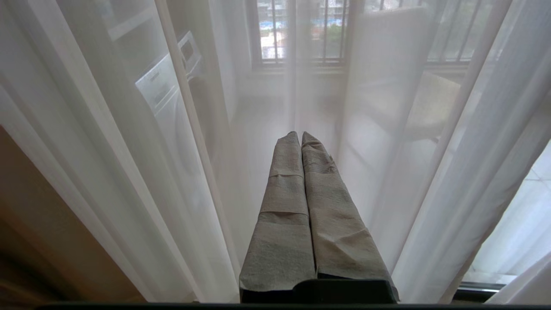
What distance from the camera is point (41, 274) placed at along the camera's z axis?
0.84 m

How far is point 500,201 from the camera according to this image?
511 millimetres

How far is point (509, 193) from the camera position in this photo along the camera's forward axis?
500 mm

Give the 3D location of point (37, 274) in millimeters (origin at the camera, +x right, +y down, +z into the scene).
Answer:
(-715, 337, 841)

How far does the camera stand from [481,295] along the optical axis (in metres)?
1.14

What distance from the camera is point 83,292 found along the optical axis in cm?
85.1

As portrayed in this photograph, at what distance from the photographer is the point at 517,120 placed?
0.43m

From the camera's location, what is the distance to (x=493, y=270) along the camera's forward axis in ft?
4.05

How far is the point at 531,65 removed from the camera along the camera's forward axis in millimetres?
390

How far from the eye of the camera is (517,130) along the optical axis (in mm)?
435
